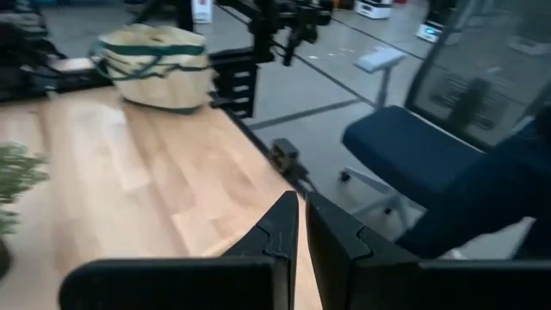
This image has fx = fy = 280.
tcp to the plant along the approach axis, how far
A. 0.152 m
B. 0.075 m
A
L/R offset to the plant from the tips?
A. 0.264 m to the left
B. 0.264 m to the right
A
